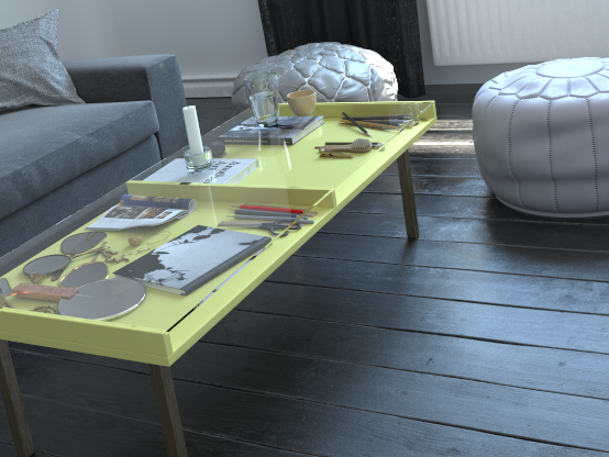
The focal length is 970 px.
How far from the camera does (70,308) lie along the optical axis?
1095cm

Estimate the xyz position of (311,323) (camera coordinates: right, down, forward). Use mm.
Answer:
(15, 239, 2528)

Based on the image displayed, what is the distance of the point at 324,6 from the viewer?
4340mm

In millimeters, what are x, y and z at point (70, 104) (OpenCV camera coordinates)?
(-895, -470, 3628)

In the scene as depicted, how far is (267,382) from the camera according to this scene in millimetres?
2285

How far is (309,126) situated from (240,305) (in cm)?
836

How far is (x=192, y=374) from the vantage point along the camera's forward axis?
2.37 meters

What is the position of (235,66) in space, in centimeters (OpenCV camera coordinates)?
(-35, -82, 488)

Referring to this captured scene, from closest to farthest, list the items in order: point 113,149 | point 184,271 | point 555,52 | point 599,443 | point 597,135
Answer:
point 599,443 → point 597,135 → point 113,149 → point 555,52 → point 184,271

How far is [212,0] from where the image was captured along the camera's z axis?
4.78 m

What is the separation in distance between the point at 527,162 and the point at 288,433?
1.20m

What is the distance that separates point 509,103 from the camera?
2.89m

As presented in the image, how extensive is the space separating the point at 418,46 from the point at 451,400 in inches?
96.0

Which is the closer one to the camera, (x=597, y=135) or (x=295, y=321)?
(x=295, y=321)

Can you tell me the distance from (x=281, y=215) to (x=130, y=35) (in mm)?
5715

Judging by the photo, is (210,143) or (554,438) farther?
(210,143)

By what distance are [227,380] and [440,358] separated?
49 centimetres

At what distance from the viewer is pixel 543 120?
9.20ft

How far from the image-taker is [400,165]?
2851 mm

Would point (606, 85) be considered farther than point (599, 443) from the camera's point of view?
Yes

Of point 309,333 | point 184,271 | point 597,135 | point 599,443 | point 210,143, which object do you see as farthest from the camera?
point 210,143

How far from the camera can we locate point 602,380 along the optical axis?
2.13 metres

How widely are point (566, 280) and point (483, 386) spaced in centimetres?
53
